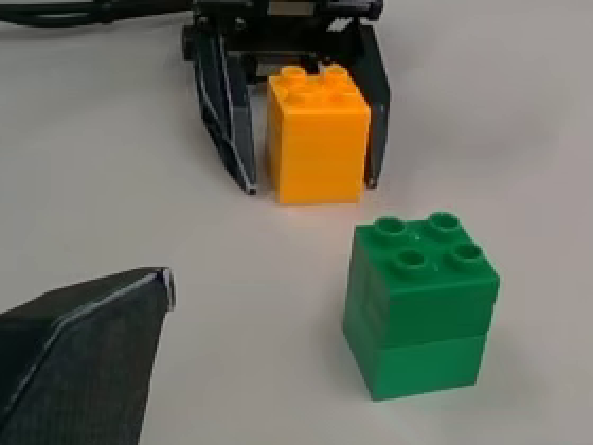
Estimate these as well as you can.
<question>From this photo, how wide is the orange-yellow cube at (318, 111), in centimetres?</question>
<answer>3.4</answer>
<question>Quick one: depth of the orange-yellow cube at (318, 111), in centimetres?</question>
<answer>28.2</answer>
